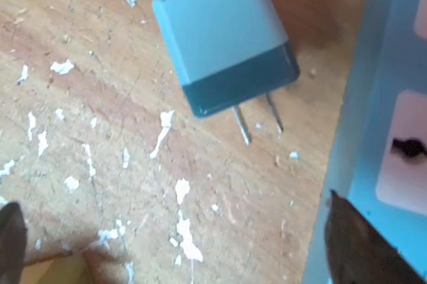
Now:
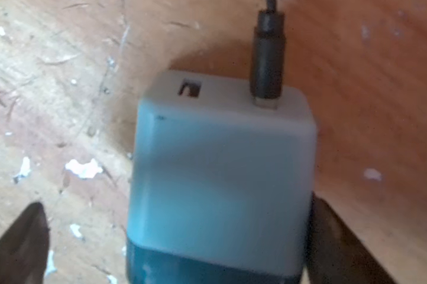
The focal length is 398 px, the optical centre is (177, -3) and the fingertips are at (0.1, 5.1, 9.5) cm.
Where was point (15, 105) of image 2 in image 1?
[16, 30]
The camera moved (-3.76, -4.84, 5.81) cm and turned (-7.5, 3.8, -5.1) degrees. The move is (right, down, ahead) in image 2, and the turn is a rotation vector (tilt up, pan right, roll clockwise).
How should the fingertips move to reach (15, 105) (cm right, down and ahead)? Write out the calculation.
Match in image 1: (16, 30)
Lens distortion: small
With the camera's turn undone = (16, 30) rotated by (7.5, -3.8, 5.1) degrees = (-16, -38)
Disparity in y = -38 - 105 = -143 px
Pixels from centre = -38 - (-3) = -35 px
Depth = (focal length * move down - pixels from centre * move ahead) / disparity = (398 * (-4.84) - (-35) * 5.81) / (-143) = (-1926.32 - (-203.35)) / (-143) = -1722.97 / (-143) = 12.0 cm
Right of the camera ≈ -4.9 cm
Down from the camera ≈ 3.1 cm
Offset = (right, down, depth) - fingertips = (-4.9, 3.1, 12.0) - (0.1, 5.1, 9.5) = (-5.0, -2.0, 2.5) cm
Would the fingertips close on that exact spot? no
